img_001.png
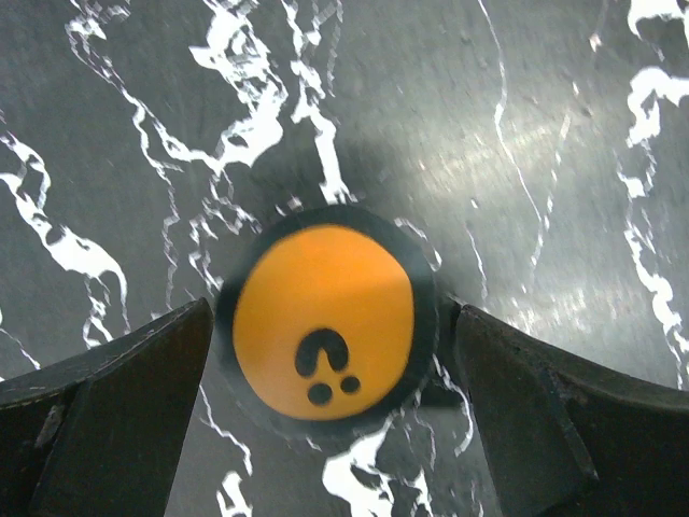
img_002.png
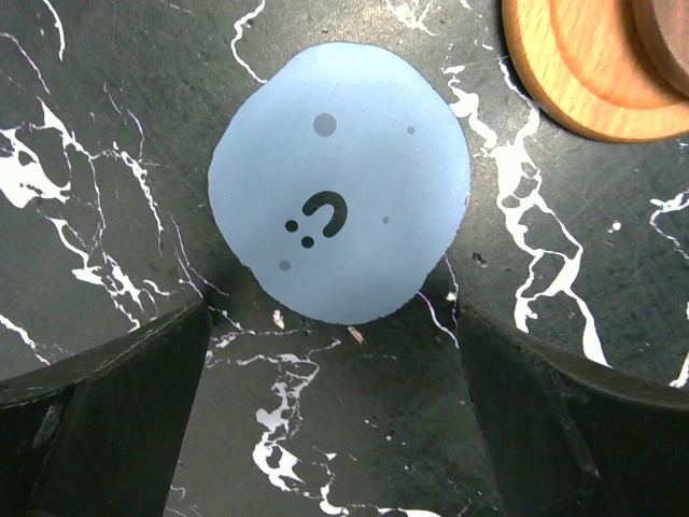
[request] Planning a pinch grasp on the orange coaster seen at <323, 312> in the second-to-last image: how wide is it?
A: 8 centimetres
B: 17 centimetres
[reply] A
